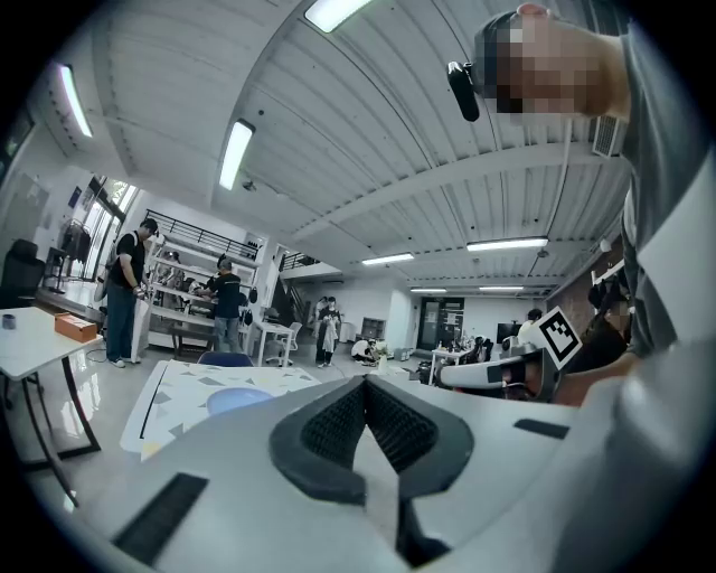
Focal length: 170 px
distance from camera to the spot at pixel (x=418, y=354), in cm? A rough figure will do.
550 cm
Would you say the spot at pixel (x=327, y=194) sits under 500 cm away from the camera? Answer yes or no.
yes
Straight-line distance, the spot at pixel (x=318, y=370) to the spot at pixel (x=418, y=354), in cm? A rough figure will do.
375 cm
